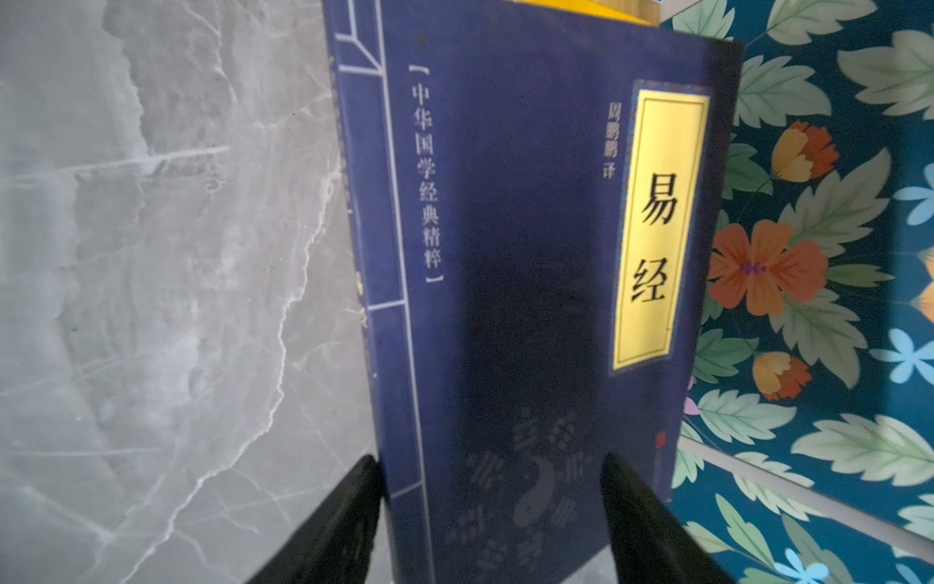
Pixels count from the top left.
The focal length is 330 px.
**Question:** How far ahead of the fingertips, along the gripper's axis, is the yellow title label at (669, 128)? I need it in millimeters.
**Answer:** 58 millimeters.

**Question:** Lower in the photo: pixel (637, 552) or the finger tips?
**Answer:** Pixel (637, 552).

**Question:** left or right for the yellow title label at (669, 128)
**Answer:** Right.

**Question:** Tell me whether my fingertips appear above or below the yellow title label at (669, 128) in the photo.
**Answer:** Below.

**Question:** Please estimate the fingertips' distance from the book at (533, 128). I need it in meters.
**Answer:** 0.090 meters.

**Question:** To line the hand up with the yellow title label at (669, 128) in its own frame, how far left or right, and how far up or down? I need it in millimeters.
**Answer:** Right: 62 millimeters, then up: 81 millimeters.

